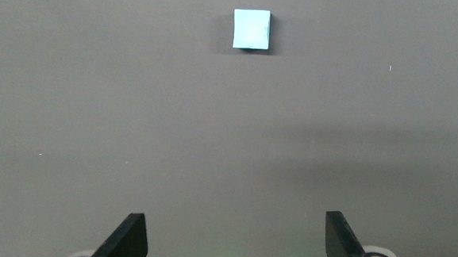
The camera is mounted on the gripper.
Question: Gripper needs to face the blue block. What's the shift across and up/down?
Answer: 0.1 inches right, 6.8 inches up.

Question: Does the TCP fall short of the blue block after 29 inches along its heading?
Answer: No.

